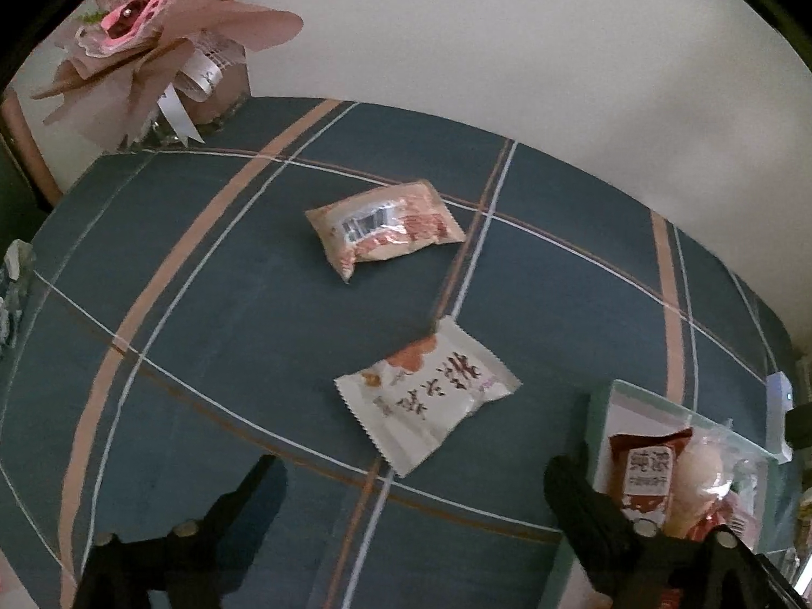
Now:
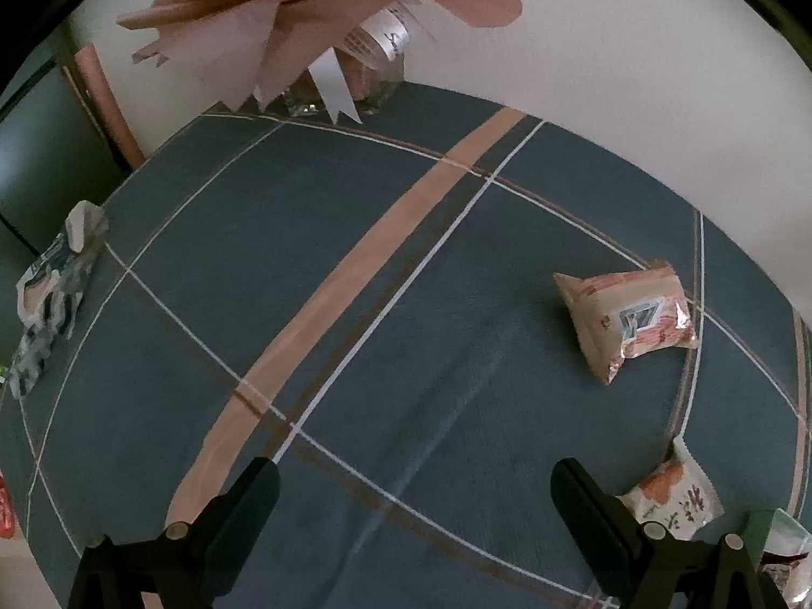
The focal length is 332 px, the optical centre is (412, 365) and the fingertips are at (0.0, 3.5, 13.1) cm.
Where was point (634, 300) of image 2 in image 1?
[357, 208]
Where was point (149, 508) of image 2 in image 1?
[62, 451]
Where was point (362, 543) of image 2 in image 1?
[176, 430]
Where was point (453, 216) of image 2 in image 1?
[251, 195]
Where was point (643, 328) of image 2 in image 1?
[378, 231]
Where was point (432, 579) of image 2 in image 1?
[220, 452]
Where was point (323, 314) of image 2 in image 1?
[159, 282]
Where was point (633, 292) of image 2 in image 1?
[359, 203]
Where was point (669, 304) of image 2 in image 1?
[402, 205]
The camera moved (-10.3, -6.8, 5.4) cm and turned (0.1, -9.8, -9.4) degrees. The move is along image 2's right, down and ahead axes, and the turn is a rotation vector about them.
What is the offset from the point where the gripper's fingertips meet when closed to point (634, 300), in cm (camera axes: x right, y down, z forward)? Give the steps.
Same point in image 1: (357, 208)
Lens distortion: too large to triangulate
Estimated depth ≈ 14.5 cm
Right of the camera ≈ 11.8 cm
Down from the camera ≈ -3.4 cm
From the fingertips = (right, down, depth) − fingertips = (11.8, -3.4, 14.5) − (0.0, 3.5, 13.1) = (11.8, -6.9, 1.4) cm
Between the fingers? no
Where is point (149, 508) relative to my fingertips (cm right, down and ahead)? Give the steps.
Same point in image 1: (62, 451)
Lens distortion: too large to triangulate
Estimated depth ≈ 14.3 cm
Right of the camera ≈ -16.3 cm
Down from the camera ≈ 8.9 cm
From the fingertips = (right, down, depth) − fingertips = (-16.3, 8.9, 14.3) − (0.0, 3.5, 13.1) = (-16.3, 5.4, 1.2) cm
Between the fingers? no
